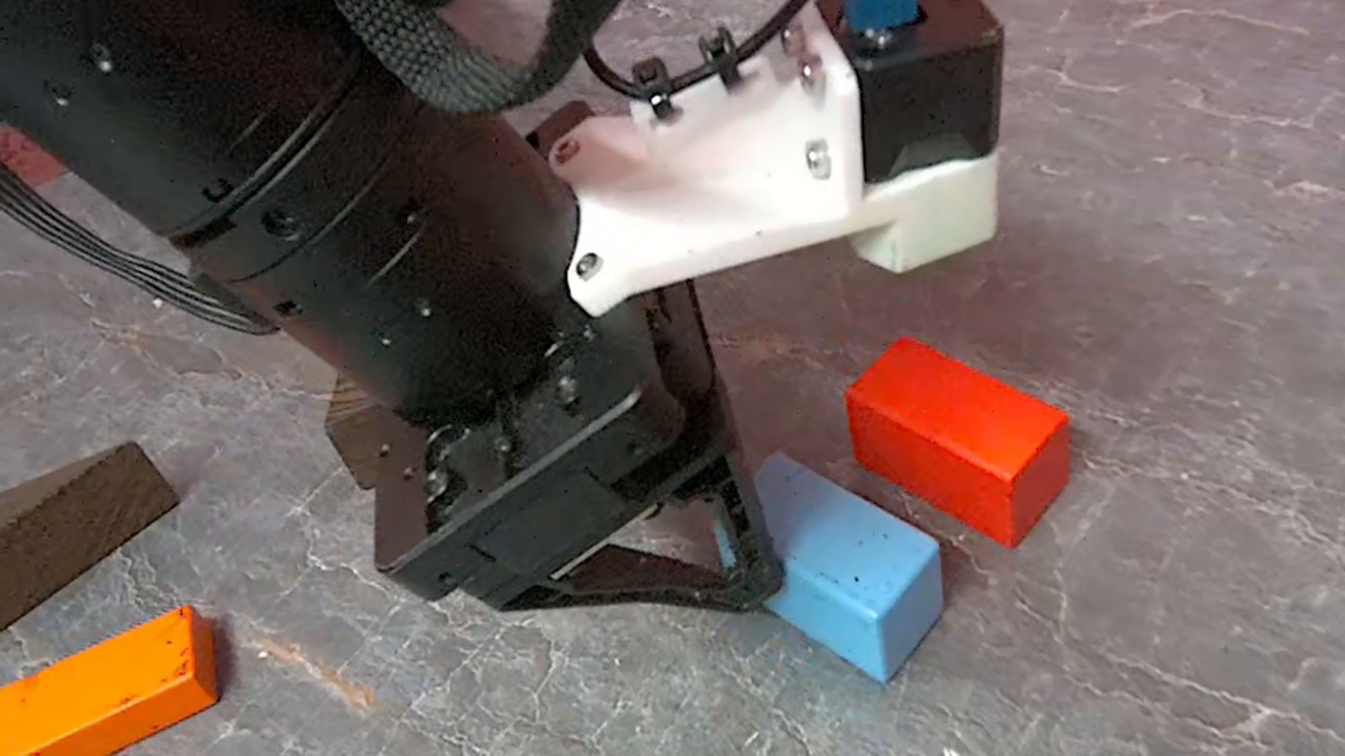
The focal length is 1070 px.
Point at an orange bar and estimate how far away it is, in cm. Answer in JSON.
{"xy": [67, 717], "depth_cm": 29.7}
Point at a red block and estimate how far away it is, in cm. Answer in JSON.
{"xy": [956, 433], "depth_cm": 30.0}
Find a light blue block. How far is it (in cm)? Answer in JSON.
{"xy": [861, 598], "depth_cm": 26.9}
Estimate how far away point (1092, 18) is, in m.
0.506
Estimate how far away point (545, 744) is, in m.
0.287
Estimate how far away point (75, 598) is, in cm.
34.8
